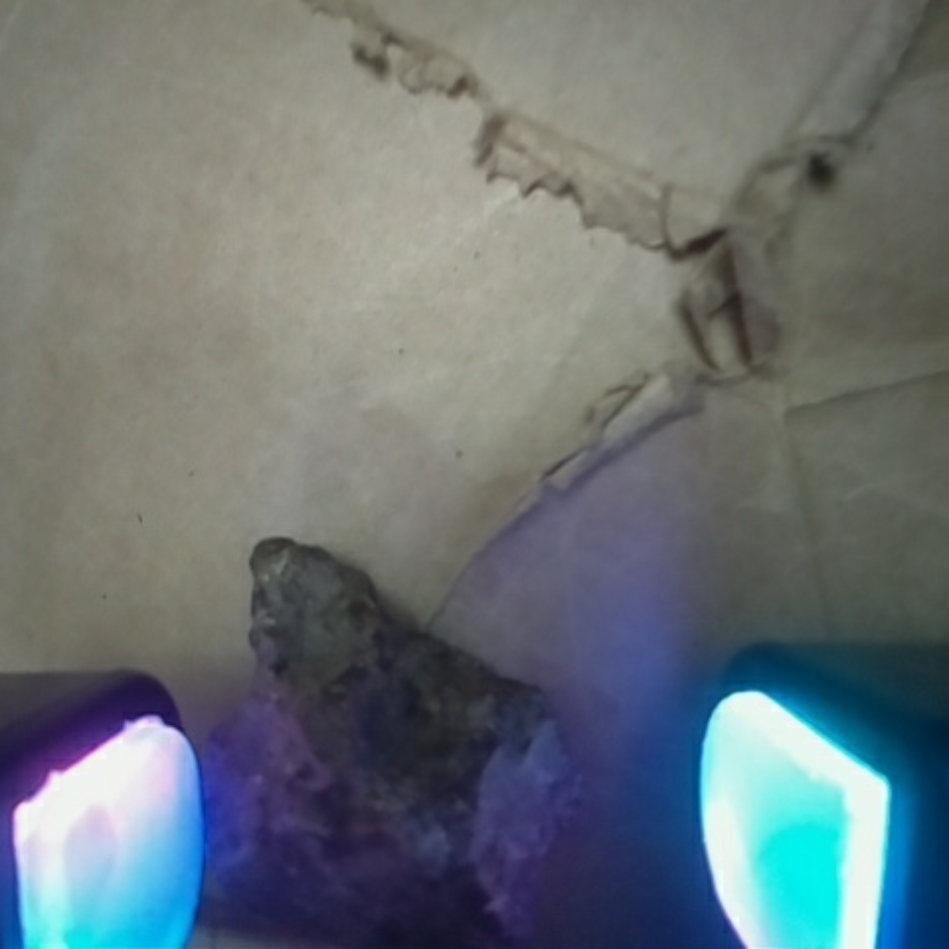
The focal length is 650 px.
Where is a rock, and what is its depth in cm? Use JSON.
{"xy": [390, 781], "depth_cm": 7.2}
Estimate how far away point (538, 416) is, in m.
0.073
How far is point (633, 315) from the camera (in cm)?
7.0
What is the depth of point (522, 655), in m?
0.076
